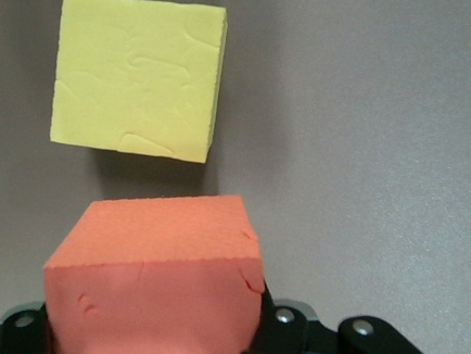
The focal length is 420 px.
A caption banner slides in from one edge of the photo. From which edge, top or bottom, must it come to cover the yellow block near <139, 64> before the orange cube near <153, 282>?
top
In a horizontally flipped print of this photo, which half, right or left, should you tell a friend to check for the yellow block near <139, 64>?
right
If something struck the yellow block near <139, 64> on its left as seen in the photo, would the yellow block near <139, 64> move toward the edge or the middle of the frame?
the middle
